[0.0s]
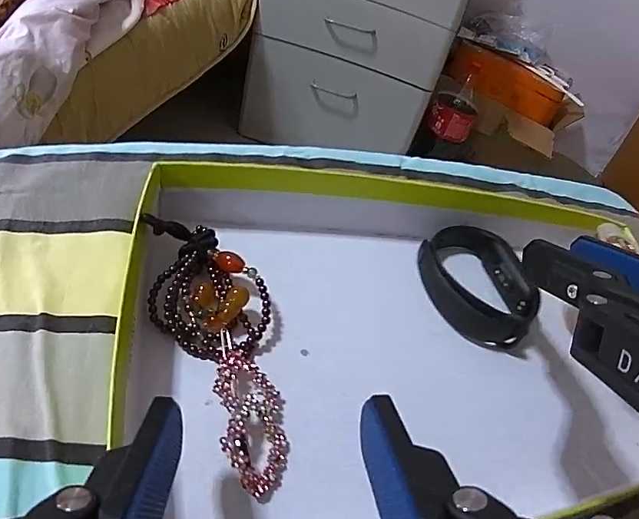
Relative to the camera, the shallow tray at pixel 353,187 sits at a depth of 207 mm.
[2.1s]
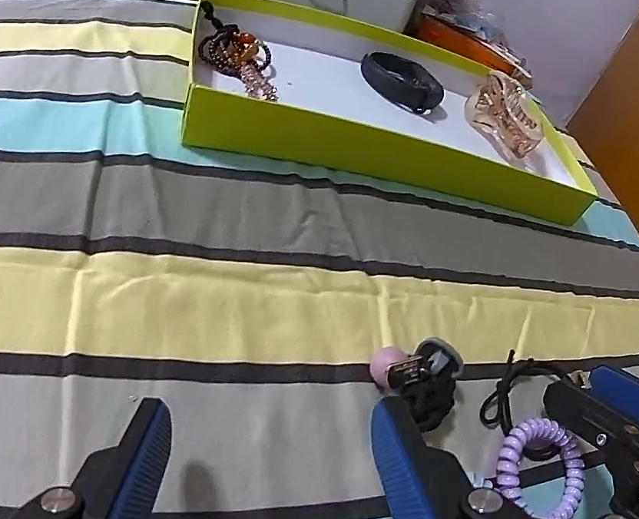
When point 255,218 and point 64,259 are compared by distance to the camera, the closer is point 64,259.
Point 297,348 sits 169 mm from the camera.
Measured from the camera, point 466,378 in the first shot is 187 mm away.
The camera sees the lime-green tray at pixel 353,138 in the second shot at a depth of 225 mm.
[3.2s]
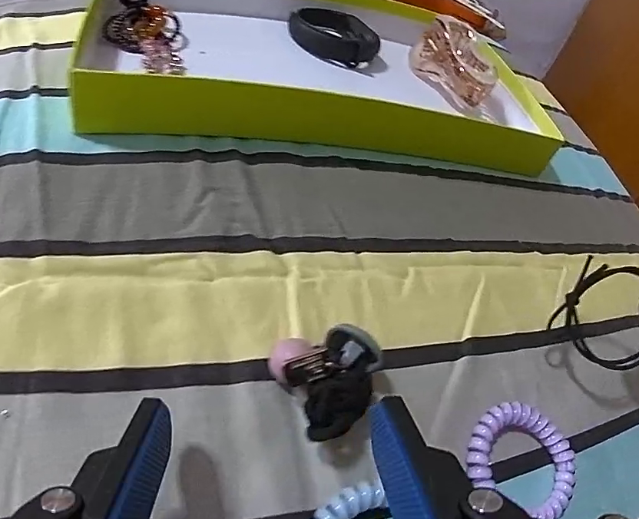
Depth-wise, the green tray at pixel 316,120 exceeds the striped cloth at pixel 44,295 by 73 mm.
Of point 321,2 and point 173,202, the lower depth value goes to point 173,202.
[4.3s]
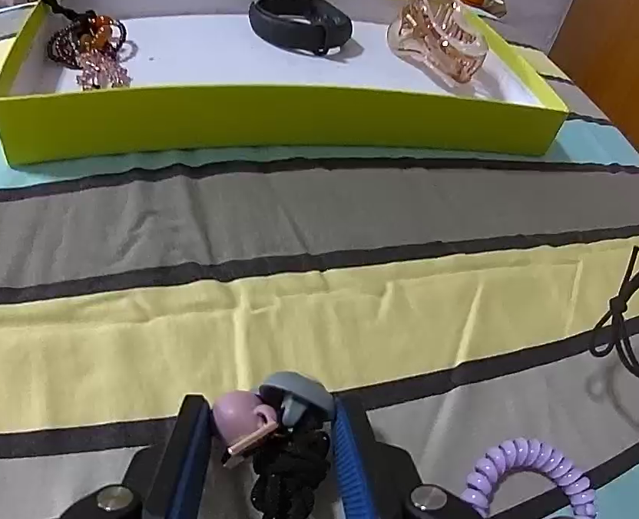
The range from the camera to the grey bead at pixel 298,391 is 109 mm.
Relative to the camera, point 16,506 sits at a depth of 93 mm.
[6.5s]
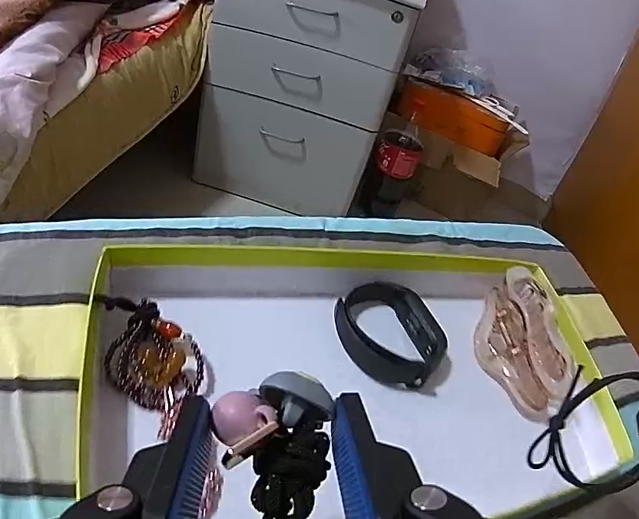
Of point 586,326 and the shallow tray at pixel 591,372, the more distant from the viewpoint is point 586,326.
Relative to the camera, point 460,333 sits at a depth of 276 mm.
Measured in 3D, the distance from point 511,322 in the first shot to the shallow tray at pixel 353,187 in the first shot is 91 mm.
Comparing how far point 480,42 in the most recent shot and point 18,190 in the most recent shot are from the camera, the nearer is point 18,190 in the most recent shot.
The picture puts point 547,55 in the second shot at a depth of 1250 mm.
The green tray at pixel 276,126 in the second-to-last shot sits 185 mm from the camera.
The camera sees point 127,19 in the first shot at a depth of 573 mm.
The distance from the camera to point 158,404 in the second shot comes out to 107 mm.
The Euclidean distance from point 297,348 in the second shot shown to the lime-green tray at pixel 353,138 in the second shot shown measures 109 mm.
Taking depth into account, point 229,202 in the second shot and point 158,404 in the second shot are 113 mm apart.
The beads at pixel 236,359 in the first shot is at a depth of 162 mm.
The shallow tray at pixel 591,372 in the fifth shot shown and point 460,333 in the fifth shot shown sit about 88 mm from each other.
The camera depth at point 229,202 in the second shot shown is 202 mm.
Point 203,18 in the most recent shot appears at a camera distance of 842 mm.
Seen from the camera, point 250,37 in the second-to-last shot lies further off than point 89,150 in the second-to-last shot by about 84 mm.
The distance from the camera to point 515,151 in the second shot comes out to 315 mm.
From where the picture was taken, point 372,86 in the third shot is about 275 mm away.
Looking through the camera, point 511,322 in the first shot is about 191 mm away.
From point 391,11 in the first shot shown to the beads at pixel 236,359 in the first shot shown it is 795 mm.
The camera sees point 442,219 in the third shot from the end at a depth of 222 mm.
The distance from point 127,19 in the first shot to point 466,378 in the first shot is 643 mm.
